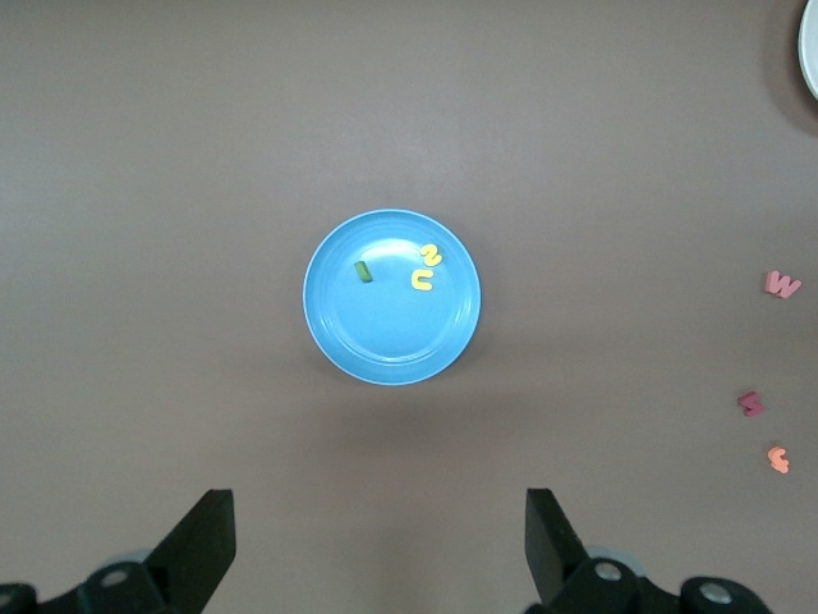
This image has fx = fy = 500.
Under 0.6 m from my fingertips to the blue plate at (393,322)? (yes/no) Yes
